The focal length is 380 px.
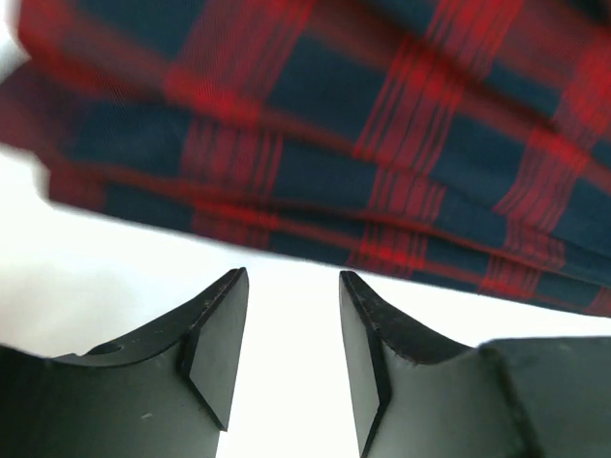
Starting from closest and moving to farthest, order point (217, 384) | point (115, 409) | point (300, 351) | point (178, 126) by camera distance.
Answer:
point (115, 409), point (217, 384), point (178, 126), point (300, 351)

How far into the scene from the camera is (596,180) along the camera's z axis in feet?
0.658

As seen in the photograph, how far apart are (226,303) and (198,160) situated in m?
0.070

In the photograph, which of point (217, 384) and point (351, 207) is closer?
point (217, 384)

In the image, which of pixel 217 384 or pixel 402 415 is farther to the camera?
pixel 217 384

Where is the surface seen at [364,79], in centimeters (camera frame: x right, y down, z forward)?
(2.5, -6.3, 15.7)

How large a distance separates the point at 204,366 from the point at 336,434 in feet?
0.567

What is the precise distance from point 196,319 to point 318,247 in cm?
10.4

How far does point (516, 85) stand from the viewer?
172 mm

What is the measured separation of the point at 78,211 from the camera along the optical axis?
0.169 m

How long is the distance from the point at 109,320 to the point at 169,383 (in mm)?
135

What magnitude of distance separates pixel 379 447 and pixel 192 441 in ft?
0.137

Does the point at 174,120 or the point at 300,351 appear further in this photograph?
the point at 300,351

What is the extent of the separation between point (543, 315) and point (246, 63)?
235 millimetres

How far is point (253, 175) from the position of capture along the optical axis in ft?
0.538

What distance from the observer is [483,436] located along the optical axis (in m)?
0.038

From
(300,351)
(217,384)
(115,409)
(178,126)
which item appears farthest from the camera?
(300,351)

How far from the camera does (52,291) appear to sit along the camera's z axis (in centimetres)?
17.5

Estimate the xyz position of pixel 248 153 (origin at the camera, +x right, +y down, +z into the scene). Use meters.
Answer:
(-0.025, -0.033, 0.162)

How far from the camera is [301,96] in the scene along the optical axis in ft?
0.507

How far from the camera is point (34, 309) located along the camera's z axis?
0.573 feet

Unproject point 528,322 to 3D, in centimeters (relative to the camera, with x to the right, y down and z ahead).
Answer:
(14.4, 6.0, 23.9)

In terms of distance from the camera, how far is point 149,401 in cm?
6.1
